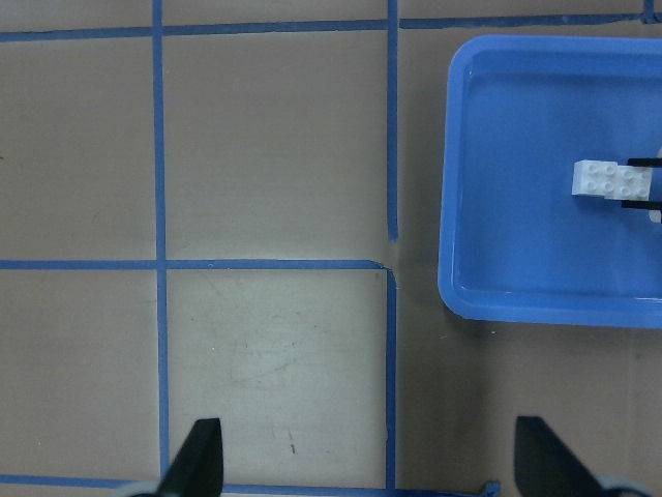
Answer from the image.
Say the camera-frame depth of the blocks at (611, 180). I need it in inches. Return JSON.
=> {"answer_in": 17.8}
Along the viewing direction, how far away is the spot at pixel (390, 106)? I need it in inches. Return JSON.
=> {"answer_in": 19.0}
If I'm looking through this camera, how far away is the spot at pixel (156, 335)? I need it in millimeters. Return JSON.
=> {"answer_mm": 509}
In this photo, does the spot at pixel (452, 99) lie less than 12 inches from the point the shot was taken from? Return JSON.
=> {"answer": false}
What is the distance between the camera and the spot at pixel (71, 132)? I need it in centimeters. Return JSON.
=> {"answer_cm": 50.5}
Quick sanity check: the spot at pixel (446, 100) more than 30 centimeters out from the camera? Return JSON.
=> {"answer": true}
